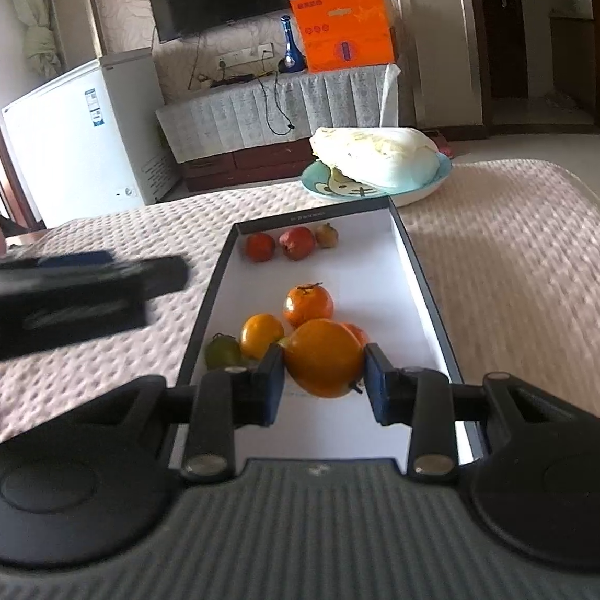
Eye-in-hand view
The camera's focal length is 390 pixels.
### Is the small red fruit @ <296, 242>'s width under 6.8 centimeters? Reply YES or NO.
YES

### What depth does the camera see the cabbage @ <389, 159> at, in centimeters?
44.5 centimeters

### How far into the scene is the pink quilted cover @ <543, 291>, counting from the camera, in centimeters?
29.4 centimeters

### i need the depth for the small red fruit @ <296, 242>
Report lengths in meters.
0.389 meters

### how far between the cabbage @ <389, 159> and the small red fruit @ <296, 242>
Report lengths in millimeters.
156 millimeters

